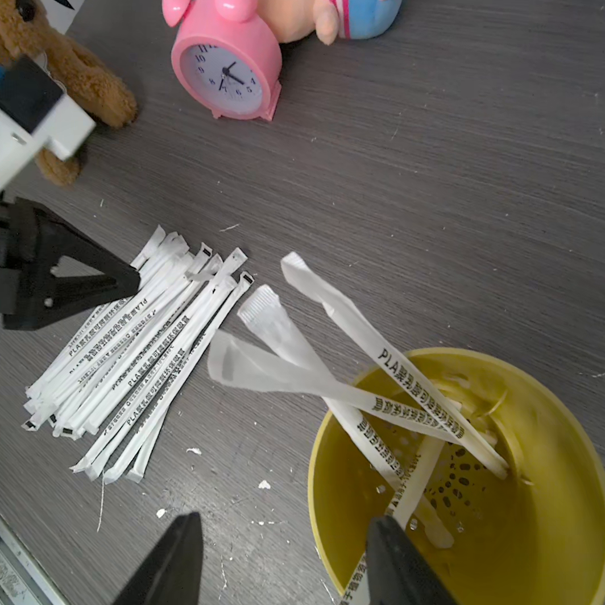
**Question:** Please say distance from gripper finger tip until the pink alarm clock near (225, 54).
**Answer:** 15.3 inches

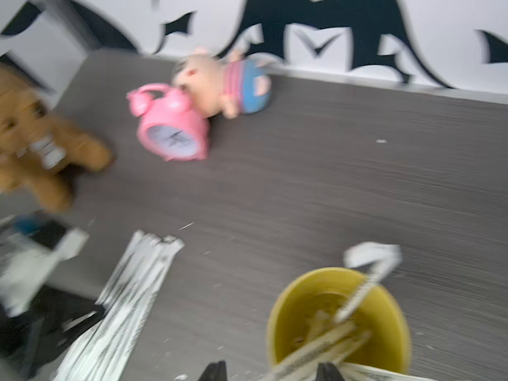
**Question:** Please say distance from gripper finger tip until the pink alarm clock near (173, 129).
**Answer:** 16.8 inches

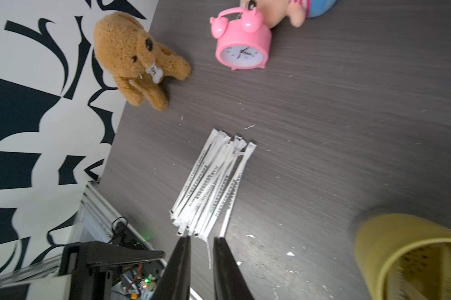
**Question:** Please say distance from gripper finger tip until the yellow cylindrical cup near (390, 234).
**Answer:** 9.7 inches

